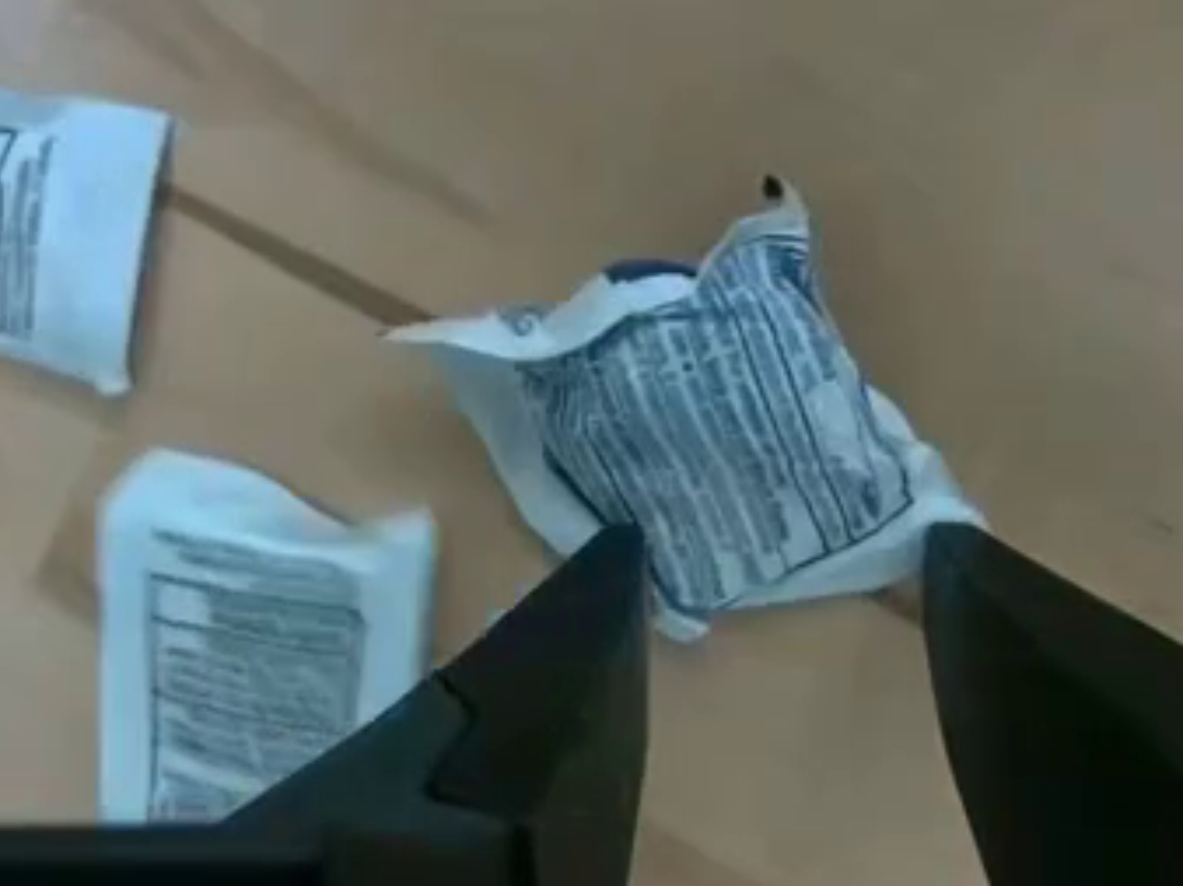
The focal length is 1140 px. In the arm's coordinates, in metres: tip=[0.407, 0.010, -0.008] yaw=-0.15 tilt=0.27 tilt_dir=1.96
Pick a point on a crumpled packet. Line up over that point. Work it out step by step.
Crumpled packet: pixel (712, 453)
Where the gripper would land: (807, 589)
Gap right in the picture ≈ -0.009 m
Gap up in the picture ≈ 0.014 m
Picture right, in the arm's axes = (cos(yaw), sin(yaw)) = (cos(-0.15), sin(-0.15)) = (0.989, -0.149)
Picture up, in the arm's axes = (-sin(yaw), cos(yaw)) = (0.149, 0.989)
Move = gap right × picture right + gap up × picture up = -0.009 × (0.989, -0.149) + 0.014 × (0.149, 0.989) = (-0.007, 0.015) m
Goal = tip + move = (0.407, 0.010) + (-0.007, 0.015) = (0.400, 0.025) m
Length of the move = √((-0.007)² + 0.015²) = 0.017 m
Already lined up (within 0.02 m)? 0.017 < 0.02, so yes
